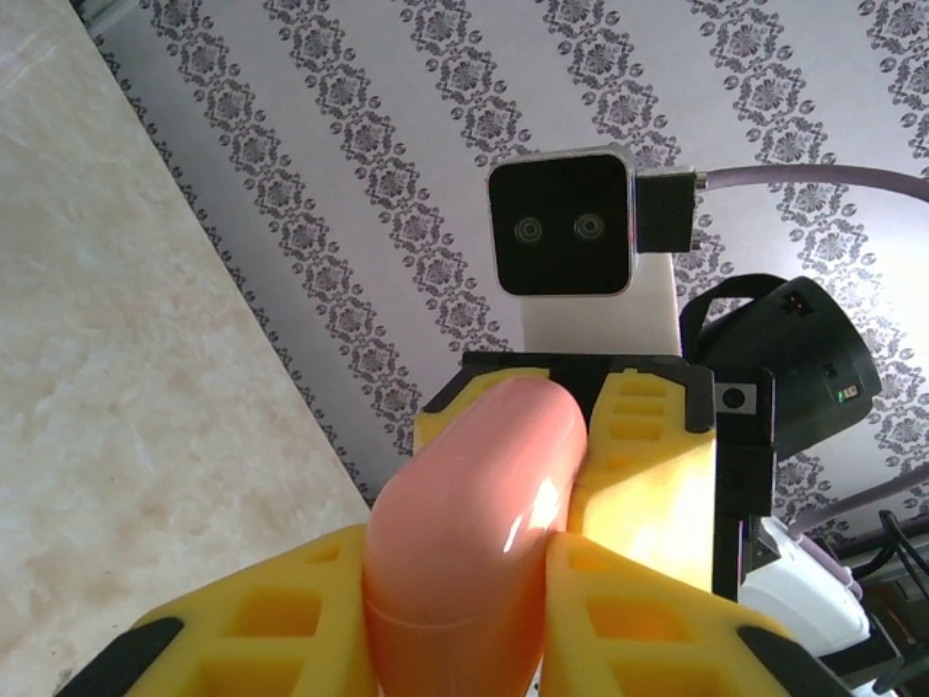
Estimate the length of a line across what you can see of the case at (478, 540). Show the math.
Real size ~ 2.6 cm
Edge pixels: (370, 517), (545, 554)
Apparent size = sqrt((545 - 370)**2 + (554 - 517)**2) = 179 px
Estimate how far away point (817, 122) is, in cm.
59.1
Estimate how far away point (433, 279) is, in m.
0.70
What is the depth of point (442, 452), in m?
0.08
